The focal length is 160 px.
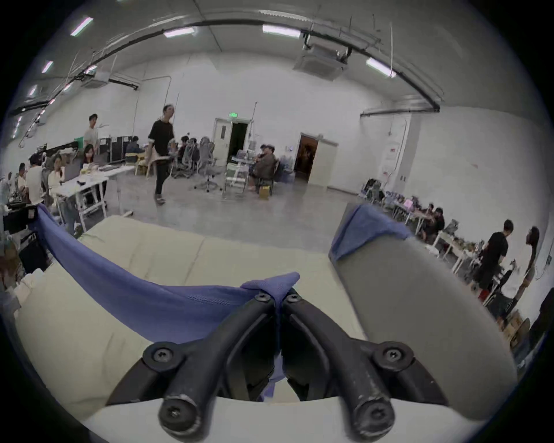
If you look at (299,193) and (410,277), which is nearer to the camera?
(410,277)

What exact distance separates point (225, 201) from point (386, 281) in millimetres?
3130

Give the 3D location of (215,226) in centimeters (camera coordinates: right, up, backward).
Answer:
(-89.3, -7.0, -229.8)

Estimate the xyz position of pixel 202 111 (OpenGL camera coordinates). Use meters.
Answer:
(-3.026, 4.468, -5.245)

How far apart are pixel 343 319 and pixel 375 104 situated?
838.2cm

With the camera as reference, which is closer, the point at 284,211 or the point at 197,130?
the point at 284,211

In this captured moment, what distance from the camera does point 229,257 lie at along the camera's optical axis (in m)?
0.995

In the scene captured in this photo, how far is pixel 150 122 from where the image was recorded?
5038 millimetres

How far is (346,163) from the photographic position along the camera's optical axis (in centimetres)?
655.9

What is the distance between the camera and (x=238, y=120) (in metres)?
5.600

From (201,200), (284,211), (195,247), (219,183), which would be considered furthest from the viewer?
(219,183)

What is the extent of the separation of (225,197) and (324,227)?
7.039 ft

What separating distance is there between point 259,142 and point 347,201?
4166 mm

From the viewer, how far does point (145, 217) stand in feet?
6.656

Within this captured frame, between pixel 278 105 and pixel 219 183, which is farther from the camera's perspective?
pixel 278 105

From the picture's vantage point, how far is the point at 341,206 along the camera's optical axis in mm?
4838

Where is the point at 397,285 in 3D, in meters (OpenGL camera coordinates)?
(0.488, -0.259, -0.516)

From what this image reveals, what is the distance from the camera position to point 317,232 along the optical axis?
2.876 m

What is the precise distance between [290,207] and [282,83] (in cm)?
526.3

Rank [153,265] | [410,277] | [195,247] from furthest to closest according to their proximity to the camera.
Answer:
[195,247] → [153,265] → [410,277]

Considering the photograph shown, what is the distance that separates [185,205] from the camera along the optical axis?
2.693m

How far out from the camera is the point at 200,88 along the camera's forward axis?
4.754 m

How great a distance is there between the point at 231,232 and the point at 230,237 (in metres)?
0.123
